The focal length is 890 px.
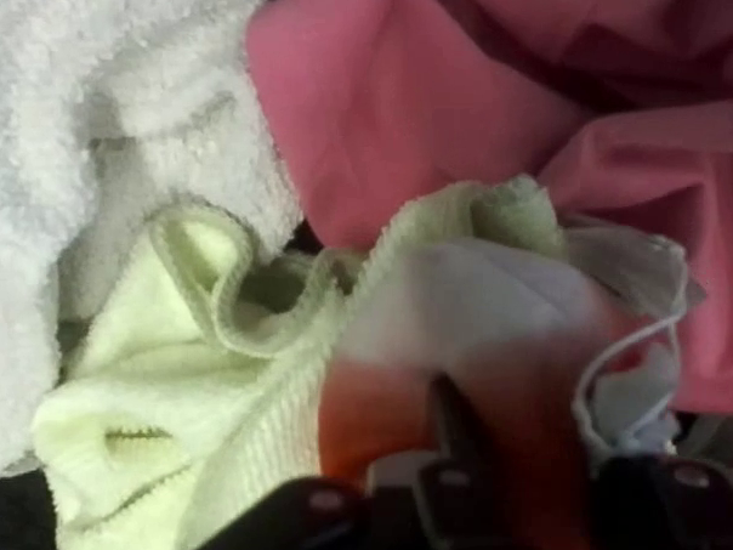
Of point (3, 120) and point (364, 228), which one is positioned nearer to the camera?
point (3, 120)

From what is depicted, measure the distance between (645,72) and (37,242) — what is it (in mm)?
135

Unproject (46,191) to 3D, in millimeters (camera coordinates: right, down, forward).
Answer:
(-69, -18, 192)

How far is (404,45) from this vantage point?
19.9 cm

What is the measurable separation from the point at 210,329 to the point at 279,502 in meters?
0.109

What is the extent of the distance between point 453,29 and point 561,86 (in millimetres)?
27

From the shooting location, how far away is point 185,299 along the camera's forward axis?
221 millimetres

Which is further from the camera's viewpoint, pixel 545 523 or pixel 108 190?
pixel 108 190

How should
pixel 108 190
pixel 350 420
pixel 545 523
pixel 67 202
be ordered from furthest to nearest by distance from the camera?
pixel 108 190 → pixel 67 202 → pixel 350 420 → pixel 545 523

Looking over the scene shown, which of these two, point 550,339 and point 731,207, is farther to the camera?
point 731,207

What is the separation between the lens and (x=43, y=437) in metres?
0.235

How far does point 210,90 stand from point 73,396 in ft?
0.283

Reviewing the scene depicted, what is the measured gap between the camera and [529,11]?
18.8 centimetres

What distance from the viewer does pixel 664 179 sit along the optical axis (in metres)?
0.185

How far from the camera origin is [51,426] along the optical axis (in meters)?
0.233

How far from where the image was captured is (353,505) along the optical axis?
4.66 inches

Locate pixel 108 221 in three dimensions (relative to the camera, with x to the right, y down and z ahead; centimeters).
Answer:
(-6.3, -1.3, 21.9)

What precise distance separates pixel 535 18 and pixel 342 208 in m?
0.065

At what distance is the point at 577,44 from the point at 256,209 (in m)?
0.086

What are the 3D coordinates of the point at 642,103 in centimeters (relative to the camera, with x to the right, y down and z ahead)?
(6.0, -3.7, 19.5)

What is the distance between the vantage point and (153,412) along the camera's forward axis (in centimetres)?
22.2

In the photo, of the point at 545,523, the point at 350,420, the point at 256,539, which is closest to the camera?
the point at 256,539

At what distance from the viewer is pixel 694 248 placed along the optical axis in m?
0.200
